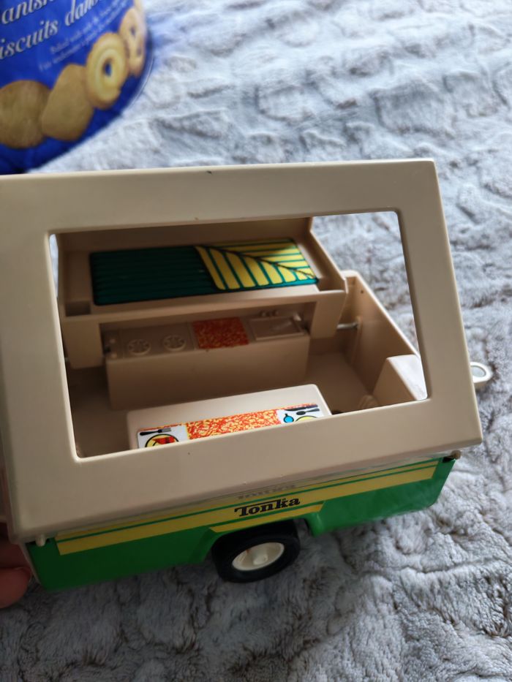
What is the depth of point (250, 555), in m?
0.28
